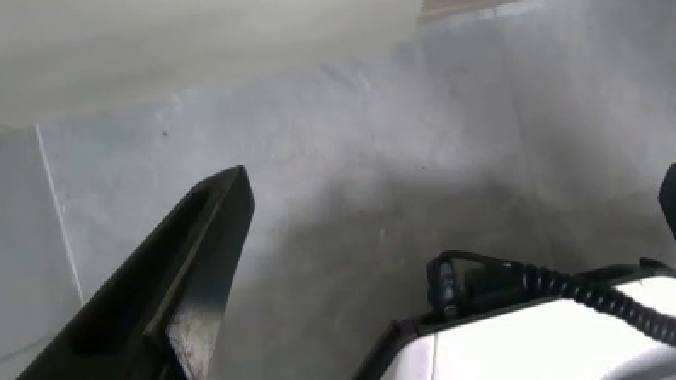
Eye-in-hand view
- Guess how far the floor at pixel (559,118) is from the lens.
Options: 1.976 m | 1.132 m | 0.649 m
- 0.649 m
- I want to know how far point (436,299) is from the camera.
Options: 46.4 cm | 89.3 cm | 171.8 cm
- 46.4 cm
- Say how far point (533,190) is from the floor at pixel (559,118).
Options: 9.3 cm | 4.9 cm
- 9.3 cm
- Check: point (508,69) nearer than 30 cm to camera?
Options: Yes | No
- No
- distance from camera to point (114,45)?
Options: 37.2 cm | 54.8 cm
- 37.2 cm
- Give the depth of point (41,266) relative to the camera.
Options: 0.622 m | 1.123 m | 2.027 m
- 0.622 m
